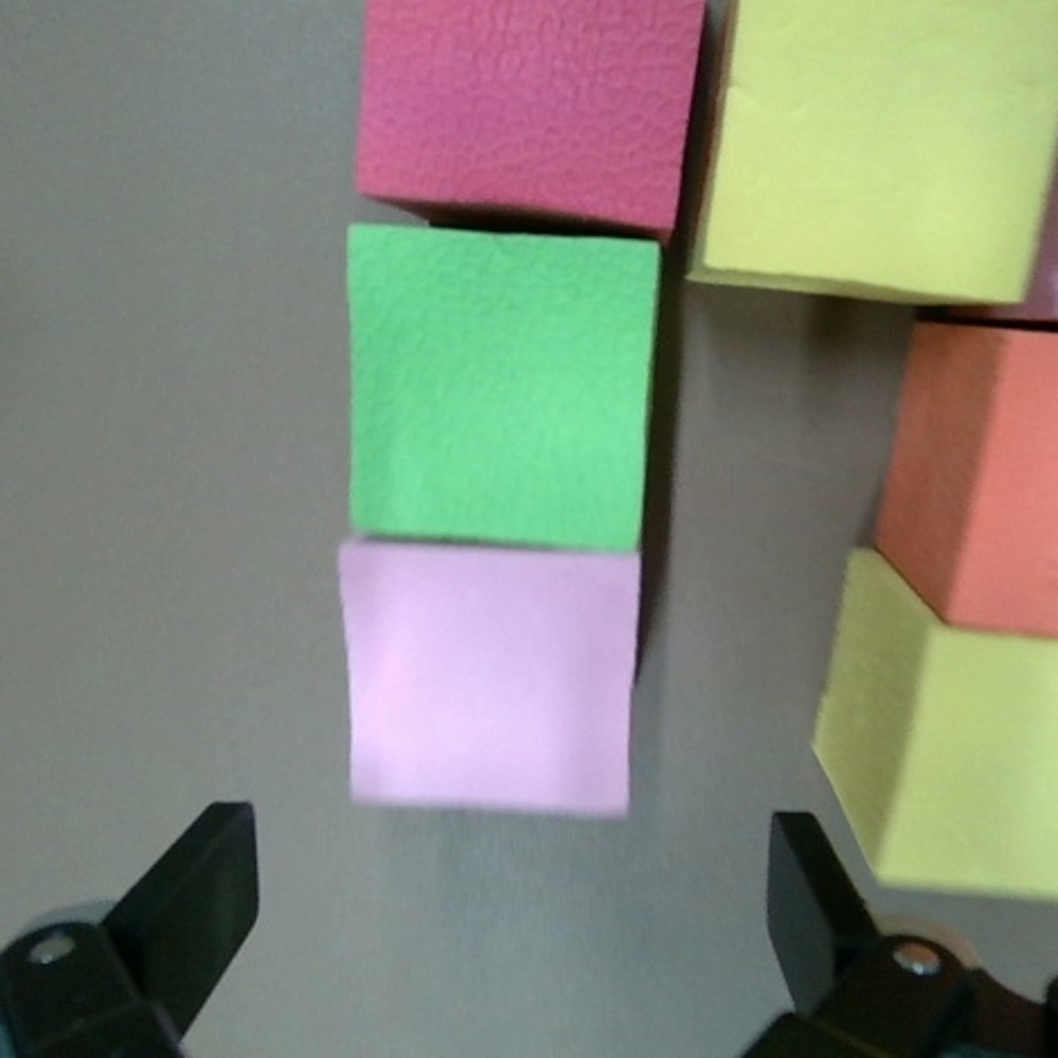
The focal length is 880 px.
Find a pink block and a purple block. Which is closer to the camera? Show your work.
Pink block: pixel (521, 95), depth ≈ 15.7 cm
Purple block: pixel (489, 653), depth ≈ 18.1 cm
Comparison: 15.7 < 18.1
Closer to the camera: pink block
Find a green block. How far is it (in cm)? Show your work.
Position in the image: (500, 347)
Endpoints: (485, 540), (505, 234)
Size in pixels = sqrt((505 - 485)^2 + (540 - 234)^2) = 307 px
Physical size ≈ 5.8 cm
Depth = focal length * physical size / size in pixels = 880 * 5.8 / 307 = 16.6 cm
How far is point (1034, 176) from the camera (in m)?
0.153
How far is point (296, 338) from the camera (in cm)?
22.8
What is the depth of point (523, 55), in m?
0.155
